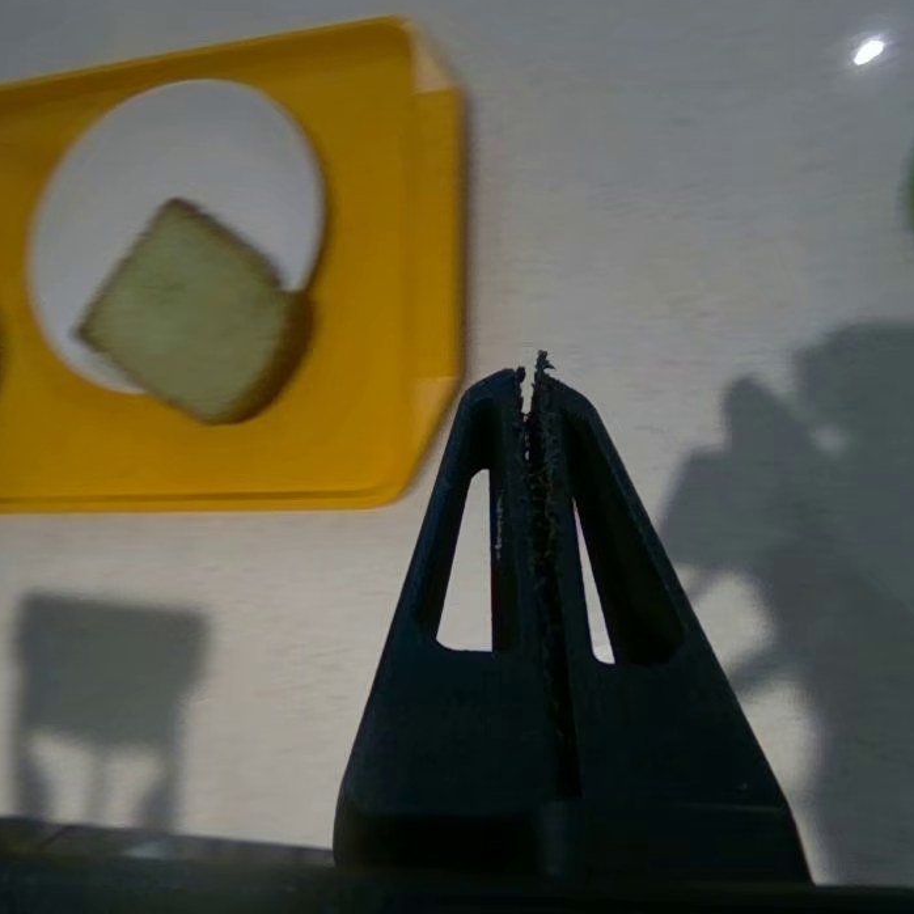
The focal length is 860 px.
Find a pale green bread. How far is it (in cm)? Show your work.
Location: (197, 322)
Edge pixels: (150, 392), (256, 250)
Apparent size = sqrt((256 - 150)^2 + (392 - 250)^2) = 177 px
True size ≈ 10.1 cm
Distance = focal length * true size / apparent size = 860 * 10.1 / 177 = 49.1 cm
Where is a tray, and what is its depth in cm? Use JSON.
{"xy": [75, 447], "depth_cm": 53.7}
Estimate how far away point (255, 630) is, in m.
0.485
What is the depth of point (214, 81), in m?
0.534
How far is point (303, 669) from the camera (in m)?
0.473
